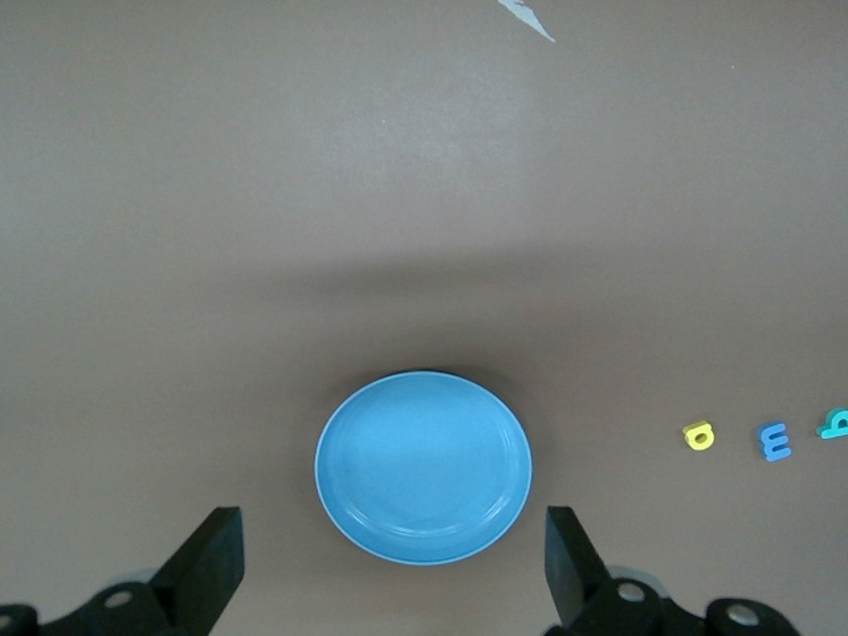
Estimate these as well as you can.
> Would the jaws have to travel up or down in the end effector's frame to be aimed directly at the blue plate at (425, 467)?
down
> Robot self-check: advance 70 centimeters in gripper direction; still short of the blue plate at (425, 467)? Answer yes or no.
no
